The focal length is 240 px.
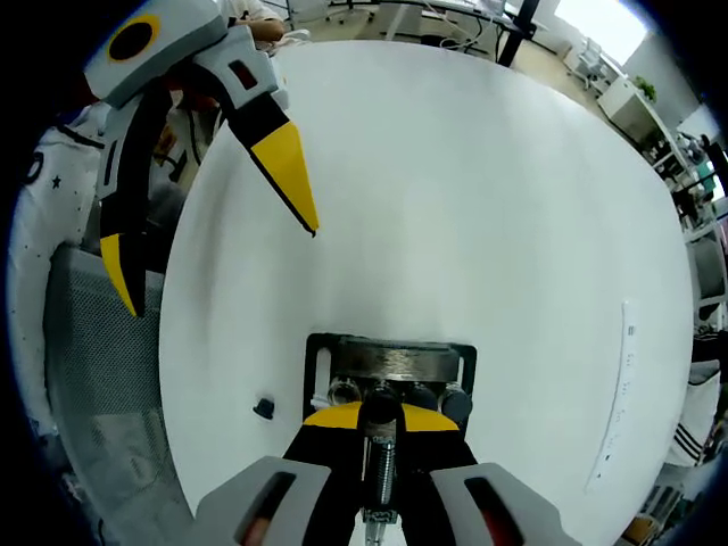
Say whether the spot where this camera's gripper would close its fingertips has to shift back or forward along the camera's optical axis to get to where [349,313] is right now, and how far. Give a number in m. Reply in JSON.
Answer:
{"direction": "forward", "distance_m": 0.065}

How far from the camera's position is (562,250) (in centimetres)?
20.3

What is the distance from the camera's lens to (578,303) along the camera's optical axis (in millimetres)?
194

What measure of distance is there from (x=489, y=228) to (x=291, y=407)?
23.9 cm

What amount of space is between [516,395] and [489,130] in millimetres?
298

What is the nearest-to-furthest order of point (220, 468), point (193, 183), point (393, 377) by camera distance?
point (393, 377) < point (220, 468) < point (193, 183)

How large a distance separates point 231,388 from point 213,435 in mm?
66

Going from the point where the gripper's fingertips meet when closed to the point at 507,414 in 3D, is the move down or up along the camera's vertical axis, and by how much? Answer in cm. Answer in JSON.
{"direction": "down", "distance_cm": 5.5}

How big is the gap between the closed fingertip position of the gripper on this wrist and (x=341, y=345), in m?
0.041

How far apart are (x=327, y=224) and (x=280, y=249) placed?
0.046m

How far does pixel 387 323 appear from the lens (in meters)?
0.190

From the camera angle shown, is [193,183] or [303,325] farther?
[193,183]

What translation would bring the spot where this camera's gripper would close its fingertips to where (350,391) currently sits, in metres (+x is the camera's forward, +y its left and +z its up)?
(0.010, 0.018, 0.000)

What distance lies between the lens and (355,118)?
223 mm

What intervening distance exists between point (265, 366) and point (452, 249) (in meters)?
0.189

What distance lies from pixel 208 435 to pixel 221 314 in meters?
0.131

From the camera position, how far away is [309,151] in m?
0.214

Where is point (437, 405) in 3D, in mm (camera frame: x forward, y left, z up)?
(124, -36, -67)

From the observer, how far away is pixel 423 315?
0.191 metres

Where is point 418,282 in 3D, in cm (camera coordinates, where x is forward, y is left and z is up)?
(19.5, -3.6, 0.5)

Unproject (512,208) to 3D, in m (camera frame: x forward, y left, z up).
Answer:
(0.208, -0.141, 0.082)

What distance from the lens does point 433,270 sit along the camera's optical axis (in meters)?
0.197

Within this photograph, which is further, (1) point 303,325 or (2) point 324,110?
(2) point 324,110

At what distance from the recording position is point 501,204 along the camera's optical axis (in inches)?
8.22

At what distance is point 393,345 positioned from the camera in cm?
14.8

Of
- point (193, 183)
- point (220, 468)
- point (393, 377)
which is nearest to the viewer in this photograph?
point (393, 377)
